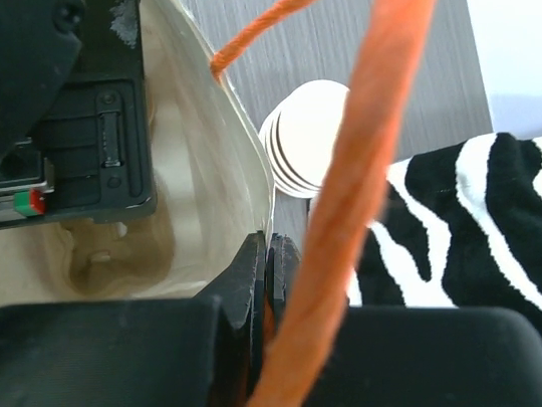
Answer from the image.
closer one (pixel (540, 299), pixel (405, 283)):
Pixel (540, 299)
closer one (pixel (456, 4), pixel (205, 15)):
Pixel (205, 15)
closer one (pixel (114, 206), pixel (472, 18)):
Pixel (114, 206)
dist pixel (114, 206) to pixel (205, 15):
37.4 centimetres
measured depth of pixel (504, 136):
36.2 centimetres
